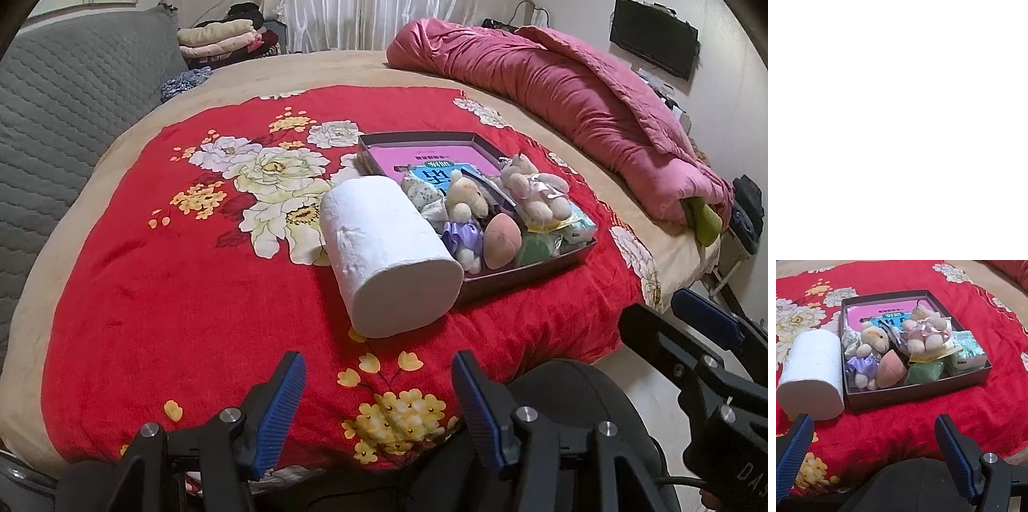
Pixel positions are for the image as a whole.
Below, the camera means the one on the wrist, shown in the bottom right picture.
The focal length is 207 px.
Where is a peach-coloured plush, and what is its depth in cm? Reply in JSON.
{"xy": [891, 369], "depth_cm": 27.9}
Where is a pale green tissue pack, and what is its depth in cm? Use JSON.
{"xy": [968, 352], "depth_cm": 27.8}
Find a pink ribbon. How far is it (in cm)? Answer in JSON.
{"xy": [924, 332], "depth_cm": 26.7}
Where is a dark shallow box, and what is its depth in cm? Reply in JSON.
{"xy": [913, 394], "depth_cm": 28.1}
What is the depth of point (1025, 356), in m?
0.34
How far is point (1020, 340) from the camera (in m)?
0.36
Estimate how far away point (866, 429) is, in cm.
26.2
